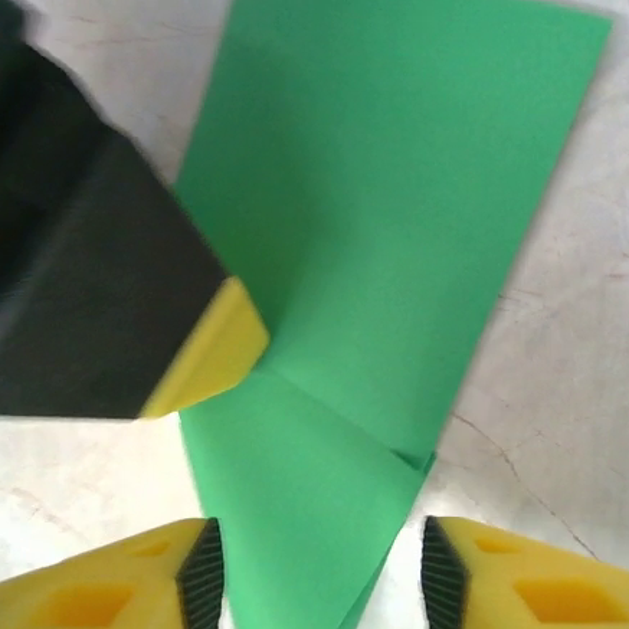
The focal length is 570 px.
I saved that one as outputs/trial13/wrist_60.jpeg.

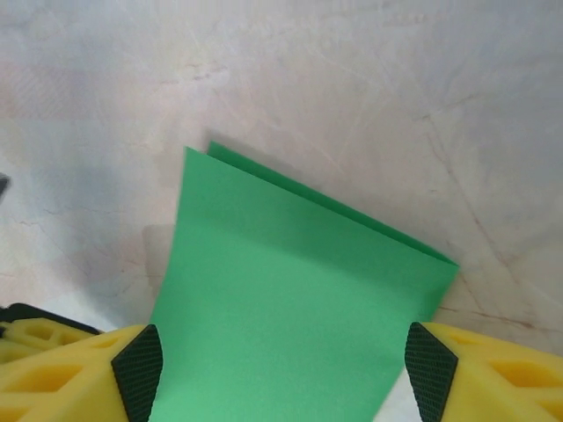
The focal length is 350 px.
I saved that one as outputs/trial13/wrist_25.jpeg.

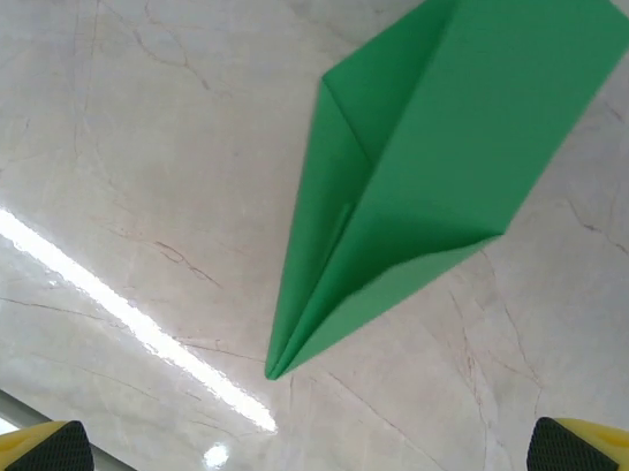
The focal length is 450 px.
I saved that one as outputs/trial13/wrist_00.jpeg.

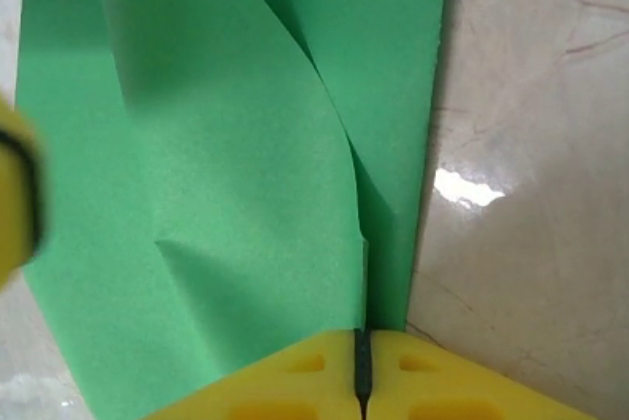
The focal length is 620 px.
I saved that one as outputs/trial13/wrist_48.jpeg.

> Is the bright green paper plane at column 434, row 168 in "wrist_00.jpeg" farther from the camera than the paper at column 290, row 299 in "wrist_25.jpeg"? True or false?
True
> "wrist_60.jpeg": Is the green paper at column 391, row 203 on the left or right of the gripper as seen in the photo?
right
